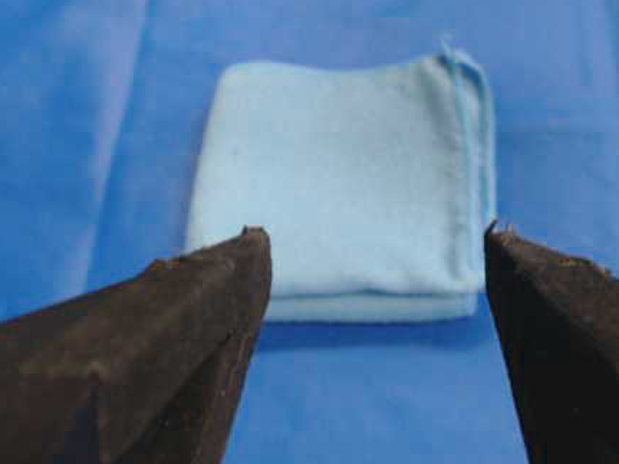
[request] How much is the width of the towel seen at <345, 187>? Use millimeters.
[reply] 152 millimetres.
